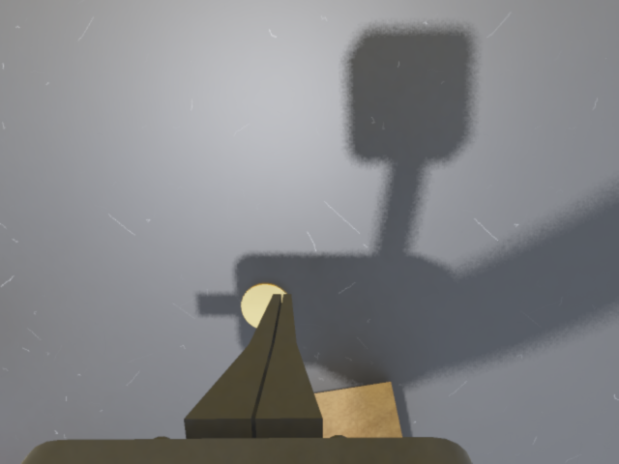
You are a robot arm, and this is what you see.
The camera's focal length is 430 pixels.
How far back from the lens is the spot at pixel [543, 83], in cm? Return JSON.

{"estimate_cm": 17}

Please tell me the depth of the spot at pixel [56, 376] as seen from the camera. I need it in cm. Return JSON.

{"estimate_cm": 22}

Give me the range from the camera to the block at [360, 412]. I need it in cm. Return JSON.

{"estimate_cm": 19}

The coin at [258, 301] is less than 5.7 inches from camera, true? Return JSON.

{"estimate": false}

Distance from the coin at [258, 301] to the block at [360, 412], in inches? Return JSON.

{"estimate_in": 3}

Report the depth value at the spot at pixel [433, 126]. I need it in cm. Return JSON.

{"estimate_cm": 17}

